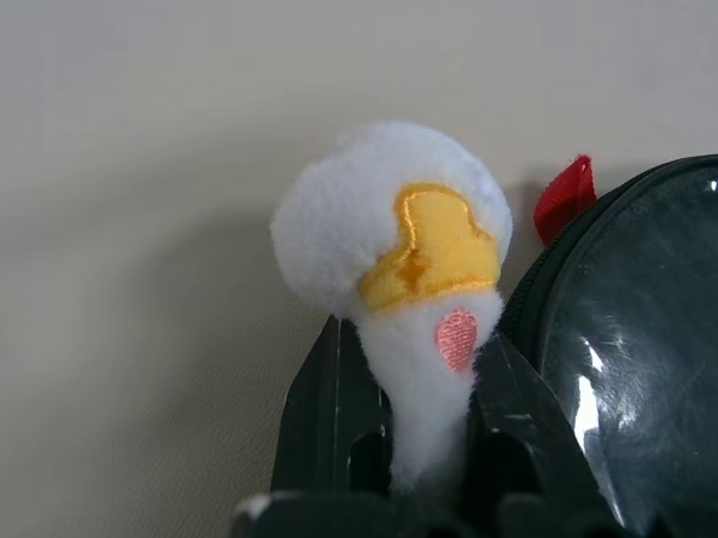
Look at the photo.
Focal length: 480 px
* **the small white-yellow charm seen at (x=397, y=233) depth value (cm):** 6.7
* **line length the small white-yellow charm seen at (x=397, y=233) to point (x=155, y=457) (cm):** 6.4
* **depth of point (x=155, y=457) (cm):** 8.9
* **point (x=425, y=224)–point (x=371, y=356) distance (cm):** 2.0
* **nearer of point (x=425, y=224) and point (x=681, y=355):** point (x=425, y=224)
* **closest between point (x=371, y=356) and point (x=540, y=194):** point (x=371, y=356)
* **distance camera to point (x=698, y=401) (cm):** 11.1
* **true distance point (x=717, y=188) to point (x=698, y=401) (cm):** 6.3
